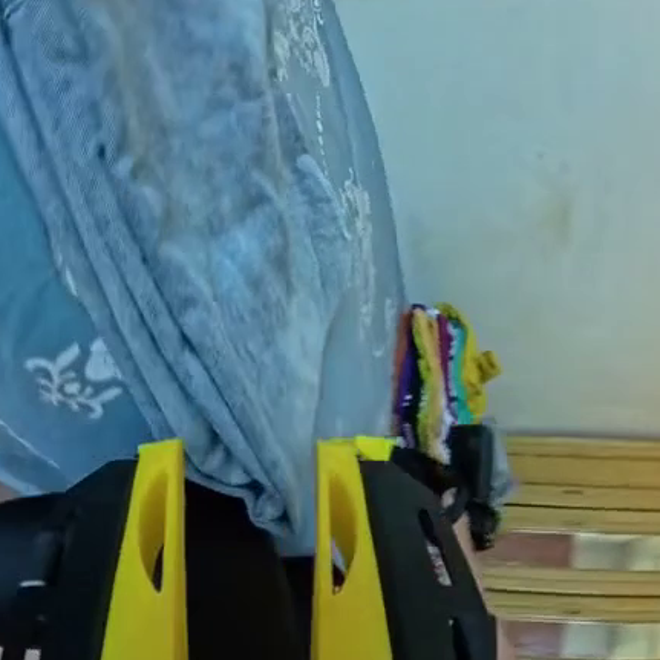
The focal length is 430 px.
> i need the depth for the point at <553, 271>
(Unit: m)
Close to 1.619 metres.
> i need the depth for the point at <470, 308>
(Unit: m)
Close to 1.836 metres.
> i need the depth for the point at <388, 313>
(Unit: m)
Close to 1.341 metres.
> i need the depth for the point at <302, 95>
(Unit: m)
Close to 0.692 metres.
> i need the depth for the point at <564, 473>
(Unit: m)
Close to 2.175 metres.
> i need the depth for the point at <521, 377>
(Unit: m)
Close to 2.075 metres.
